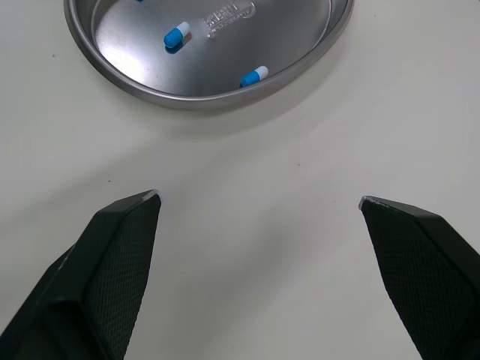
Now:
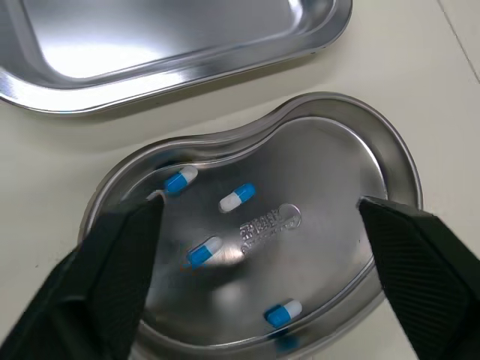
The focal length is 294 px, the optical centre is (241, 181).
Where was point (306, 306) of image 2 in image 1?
[272, 73]
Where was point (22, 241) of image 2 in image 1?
[21, 45]
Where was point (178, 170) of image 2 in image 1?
out of view
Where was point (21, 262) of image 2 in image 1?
[25, 62]
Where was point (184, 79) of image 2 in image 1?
out of view
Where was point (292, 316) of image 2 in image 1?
[261, 77]
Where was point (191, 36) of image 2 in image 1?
out of view
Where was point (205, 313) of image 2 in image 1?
[187, 84]
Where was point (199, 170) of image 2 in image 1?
out of view
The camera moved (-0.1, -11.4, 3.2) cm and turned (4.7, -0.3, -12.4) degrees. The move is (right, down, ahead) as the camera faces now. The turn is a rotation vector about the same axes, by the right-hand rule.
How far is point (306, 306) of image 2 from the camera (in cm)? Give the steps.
Same point in image 1: (272, 73)
Lens distortion: small
Corrected for the turn = (272, 73) rotated by (-4.7, 0.3, 12.4) degrees = (292, 108)
Parallax in y = 108 - 306 = -198 px
Pixels from centre = 108 - 181 = -73 px
Depth = (focal length * move down - pixels from centre * move ahead) / parallax = (294 * (-11.4) - (-73) * 3.2) / (-198) = (-3351.6 - (-233.6)) / (-198) = -3118 / (-198) = 15.7 cm
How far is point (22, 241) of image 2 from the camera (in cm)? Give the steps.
Same point in image 1: (21, 45)
Lens distortion: small
Corrected for the turn = (21, 45) rotated by (-4.7, 0.3, 12.4) degrees = (62, 32)
Parallax in y = 32 - 241 = -209 px
Pixels from centre = 32 - 181 = -149 px
Depth = (focal length * move down - pixels from centre * move ahead) / parallax = (294 * (-11.4) - (-149) * 3.2) / (-209) = (-3351.6 - (-476.8)) / (-209) = -2874.8 / (-209) = 13.8 cm
